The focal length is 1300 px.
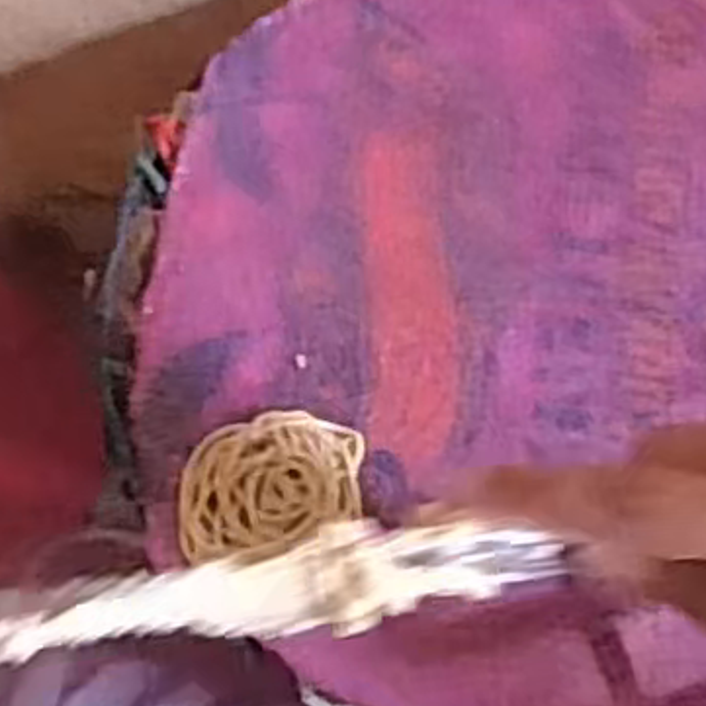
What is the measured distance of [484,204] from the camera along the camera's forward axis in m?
0.556

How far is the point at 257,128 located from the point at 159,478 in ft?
0.534

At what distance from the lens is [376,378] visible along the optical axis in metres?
0.525

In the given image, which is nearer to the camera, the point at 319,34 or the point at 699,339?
the point at 699,339

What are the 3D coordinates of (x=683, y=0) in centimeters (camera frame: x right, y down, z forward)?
(15.3, -16.3, 58.2)

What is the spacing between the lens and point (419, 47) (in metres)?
0.584

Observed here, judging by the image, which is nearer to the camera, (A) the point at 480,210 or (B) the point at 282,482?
(B) the point at 282,482

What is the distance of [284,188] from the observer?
56.0 centimetres

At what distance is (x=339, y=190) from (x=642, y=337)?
144mm

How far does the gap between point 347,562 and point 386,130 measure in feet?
0.998

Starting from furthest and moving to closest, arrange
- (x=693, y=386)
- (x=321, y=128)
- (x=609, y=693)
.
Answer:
(x=321, y=128) > (x=693, y=386) > (x=609, y=693)

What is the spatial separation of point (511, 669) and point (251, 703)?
15.8 centimetres

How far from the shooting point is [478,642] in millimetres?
481

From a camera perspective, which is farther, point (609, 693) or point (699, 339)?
point (699, 339)

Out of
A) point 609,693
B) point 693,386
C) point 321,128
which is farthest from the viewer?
point 321,128

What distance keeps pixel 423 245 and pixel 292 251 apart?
0.056 m

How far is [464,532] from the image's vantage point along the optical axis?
31.3 centimetres

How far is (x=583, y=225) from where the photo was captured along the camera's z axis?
0.550 metres

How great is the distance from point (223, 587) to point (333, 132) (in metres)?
0.305

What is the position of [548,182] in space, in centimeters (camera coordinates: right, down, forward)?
(8.6, -7.5, 55.9)

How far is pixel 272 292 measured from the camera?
0.543 m

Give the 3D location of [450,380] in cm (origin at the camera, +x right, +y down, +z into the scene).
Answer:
(4.0, 1.1, 52.4)

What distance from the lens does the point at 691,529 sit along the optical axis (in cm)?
29.1
